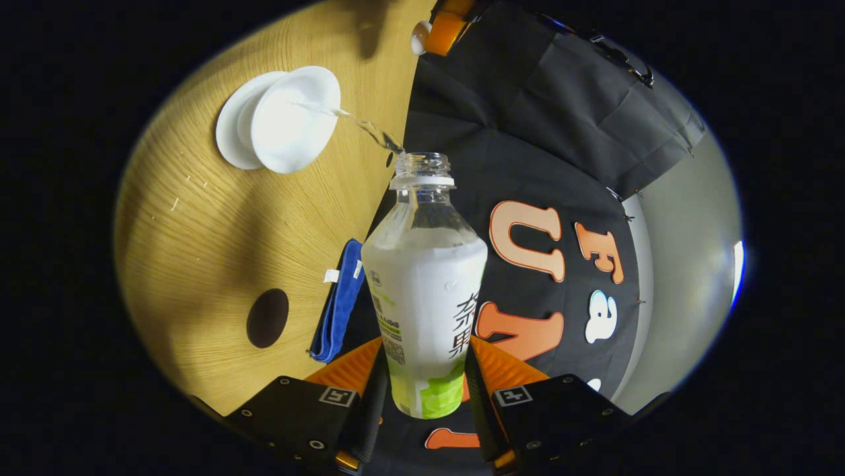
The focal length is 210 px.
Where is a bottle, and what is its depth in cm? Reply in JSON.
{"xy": [424, 252], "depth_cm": 7.8}
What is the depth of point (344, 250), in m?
0.462
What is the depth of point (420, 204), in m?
0.092
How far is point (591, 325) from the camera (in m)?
0.563
